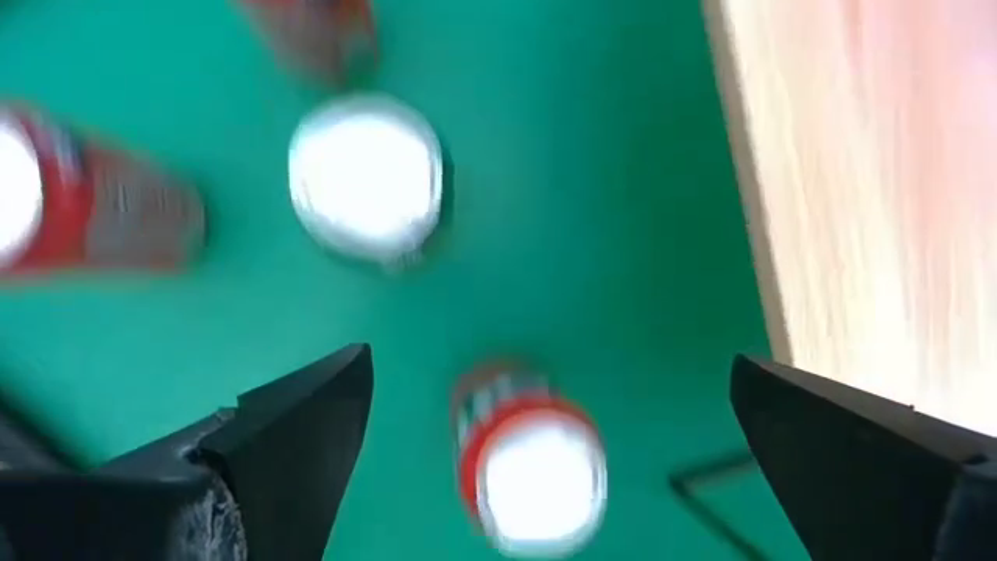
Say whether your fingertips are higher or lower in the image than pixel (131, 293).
Lower.
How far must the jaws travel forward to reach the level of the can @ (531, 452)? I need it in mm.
62 millimetres.
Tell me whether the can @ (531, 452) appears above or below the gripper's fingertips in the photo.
Below.
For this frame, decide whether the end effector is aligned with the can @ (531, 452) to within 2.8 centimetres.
Nope.
